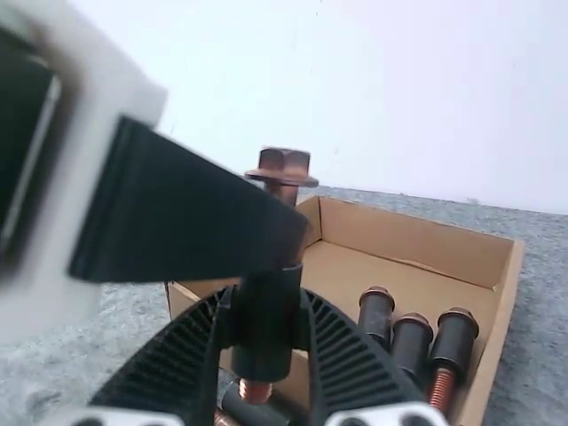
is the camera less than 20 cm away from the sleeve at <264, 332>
Yes.
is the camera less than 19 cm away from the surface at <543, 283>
No.
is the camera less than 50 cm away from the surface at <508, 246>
Yes.
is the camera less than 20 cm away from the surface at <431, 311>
No.
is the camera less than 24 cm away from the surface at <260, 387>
Yes.
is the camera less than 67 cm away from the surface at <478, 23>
Yes.
